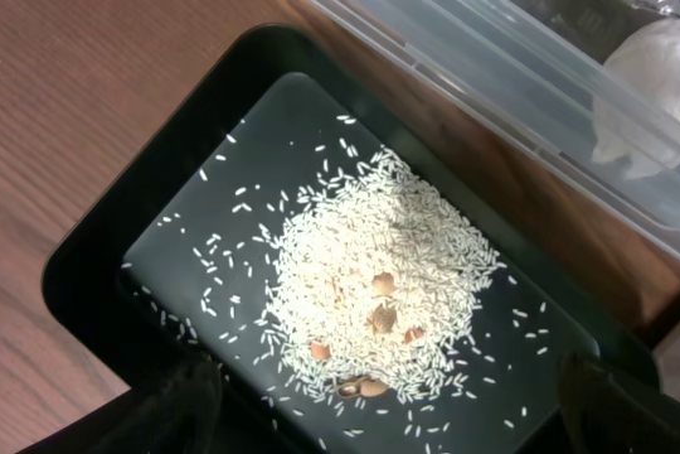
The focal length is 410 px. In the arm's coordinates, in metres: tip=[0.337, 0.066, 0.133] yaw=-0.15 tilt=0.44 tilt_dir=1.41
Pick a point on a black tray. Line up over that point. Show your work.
Black tray: pixel (273, 68)
Spot straight below the gripper: (381, 283)
Error right in the image ≈ -0.061 m
Error up in the image ≈ 0.119 m
Image right, in the arm's axes = (cos(yaw), sin(yaw)) = (cos(-0.15), sin(-0.15)) = (0.989, -0.149)
Image up, in the arm's axes = (-sin(yaw), cos(yaw)) = (0.149, 0.989)
Move = error right × image right + error up × image up = -0.061 × (0.989, -0.149) + 0.119 × (0.149, 0.989) = (-0.043, 0.127) m
New position = tip + move = (0.337, 0.066) + (-0.043, 0.127) = (0.294, 0.193) m
Distance to move = √((-0.043)² + 0.127²) = 0.134 m
Lined up before moving (within 0.02 m)? 0.134 ≥ 0.02, so no
